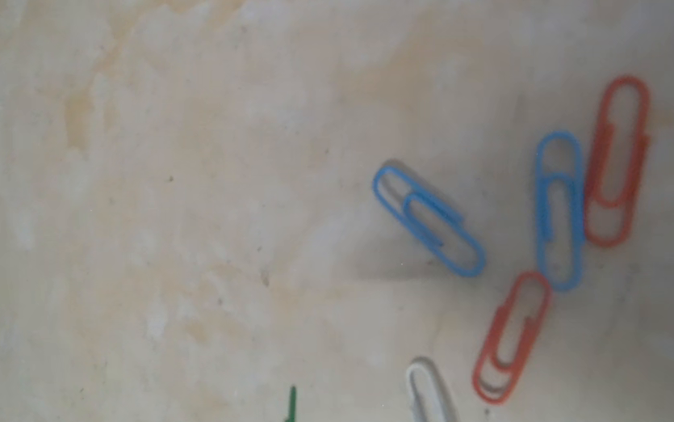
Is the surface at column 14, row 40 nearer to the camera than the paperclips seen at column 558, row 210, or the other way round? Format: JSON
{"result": "paperclips seen at column 558, row 210"}
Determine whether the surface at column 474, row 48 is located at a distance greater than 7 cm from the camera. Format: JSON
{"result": true}
